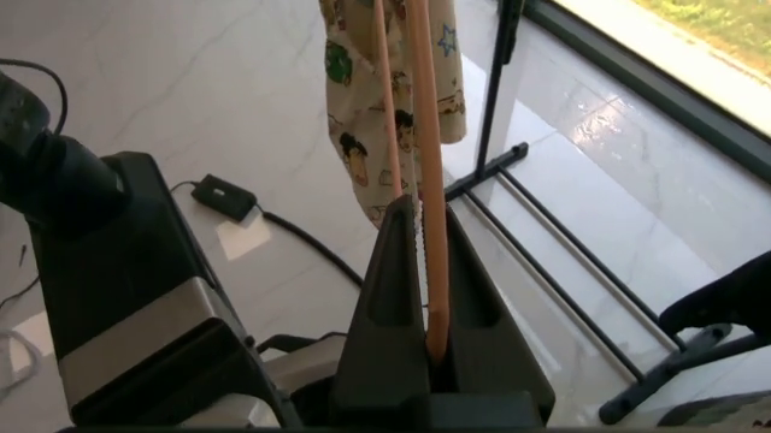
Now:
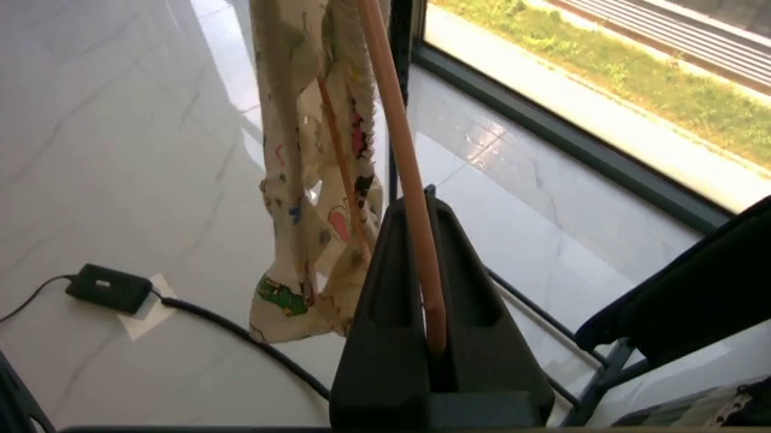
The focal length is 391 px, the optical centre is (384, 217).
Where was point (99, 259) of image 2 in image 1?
[218, 171]
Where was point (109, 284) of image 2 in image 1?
[223, 193]
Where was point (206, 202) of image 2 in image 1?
[309, 134]
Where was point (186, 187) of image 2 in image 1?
[293, 119]
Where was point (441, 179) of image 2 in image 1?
[536, 139]
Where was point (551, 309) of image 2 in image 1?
[631, 284]
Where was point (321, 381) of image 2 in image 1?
hidden
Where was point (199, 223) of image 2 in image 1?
[301, 152]
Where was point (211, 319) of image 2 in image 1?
[302, 236]
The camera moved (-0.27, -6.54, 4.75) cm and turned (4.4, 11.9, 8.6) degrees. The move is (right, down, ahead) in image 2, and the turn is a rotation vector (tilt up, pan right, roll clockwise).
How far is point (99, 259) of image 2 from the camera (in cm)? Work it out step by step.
In image 1: (218, 171)
Lens distortion: small
With the camera's turn undone = (218, 171) rotated by (-4.4, -11.9, -8.6) degrees = (109, 232)
Disparity in y = 232 - 259 = -27 px
Pixels from centre = 232 - 217 = 15 px
Depth = (focal length × move down - pixels from centre × move ahead) / disparity = (391 × (-6.54) - 15 × 4.75) / (-27) = (-2557.14 - 71.25) / (-27) = -2628.39 / (-27) = 97.3 cm
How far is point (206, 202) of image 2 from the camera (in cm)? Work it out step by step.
In image 1: (309, 134)
Lens distortion: small
With the camera's turn undone = (309, 134) rotated by (-4.4, -11.9, -8.6) degrees = (212, 179)
Disparity in y = 179 - 202 = -23 px
Pixels from centre = 179 - 217 = -38 px
Depth = (focal length × move down - pixels from centre × move ahead) / disparity = (391 × (-6.54) - (-38) × 4.75) / (-23) = (-2557.14 - (-180.5)) / (-23) = -2376.64 / (-23) = 103.3 cm
